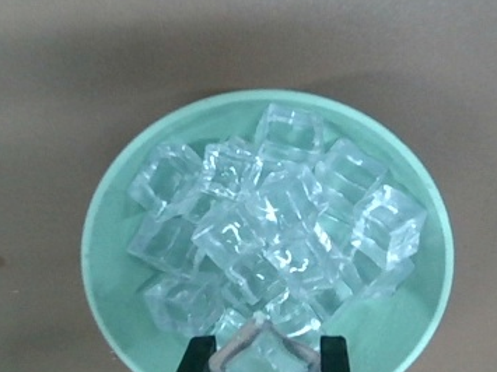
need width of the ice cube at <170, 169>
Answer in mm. 19
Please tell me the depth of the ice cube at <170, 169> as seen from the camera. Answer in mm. 201
